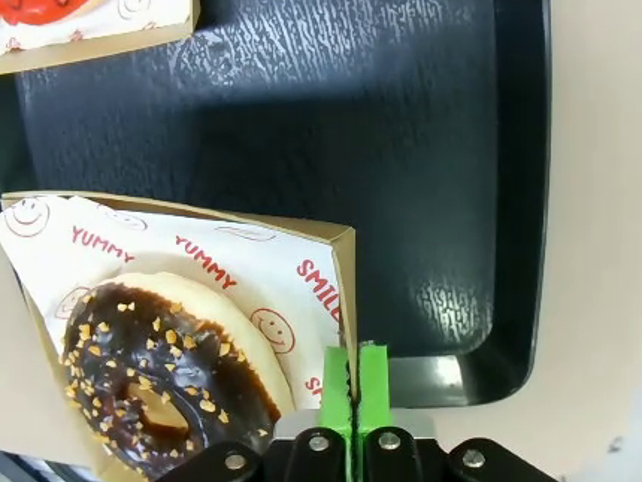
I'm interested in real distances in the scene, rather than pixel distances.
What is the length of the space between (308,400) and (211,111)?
0.15 m

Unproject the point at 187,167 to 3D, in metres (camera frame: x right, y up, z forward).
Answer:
(-0.068, 0.037, 0.268)

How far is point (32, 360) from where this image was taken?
0.36m

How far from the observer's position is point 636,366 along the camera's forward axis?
294 mm

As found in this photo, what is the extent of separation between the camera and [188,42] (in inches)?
9.45

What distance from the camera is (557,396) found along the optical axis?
12.22 inches

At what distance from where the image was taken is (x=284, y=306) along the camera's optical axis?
0.518 feet

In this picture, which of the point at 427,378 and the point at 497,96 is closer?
the point at 497,96

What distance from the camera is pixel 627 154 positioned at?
24.0cm

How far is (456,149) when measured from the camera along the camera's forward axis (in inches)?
9.77

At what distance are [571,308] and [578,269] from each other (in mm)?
25

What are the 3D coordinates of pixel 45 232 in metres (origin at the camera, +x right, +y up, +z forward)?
(-0.094, 0.003, 0.169)

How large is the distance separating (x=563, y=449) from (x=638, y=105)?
0.24 meters

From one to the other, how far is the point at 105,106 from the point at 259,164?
87mm

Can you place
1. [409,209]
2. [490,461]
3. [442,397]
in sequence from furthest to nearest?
[442,397]
[409,209]
[490,461]

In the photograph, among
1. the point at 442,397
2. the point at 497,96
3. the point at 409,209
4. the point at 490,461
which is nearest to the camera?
the point at 490,461

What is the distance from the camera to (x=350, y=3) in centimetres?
22.5

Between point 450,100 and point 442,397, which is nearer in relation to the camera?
point 450,100

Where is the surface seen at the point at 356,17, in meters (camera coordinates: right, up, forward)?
(0.015, 0.100, 0.227)

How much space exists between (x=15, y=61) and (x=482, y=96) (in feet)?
0.74

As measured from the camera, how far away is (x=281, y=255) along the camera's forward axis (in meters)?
0.15

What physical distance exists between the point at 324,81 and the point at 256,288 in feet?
0.40

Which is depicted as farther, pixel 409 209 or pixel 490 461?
pixel 409 209
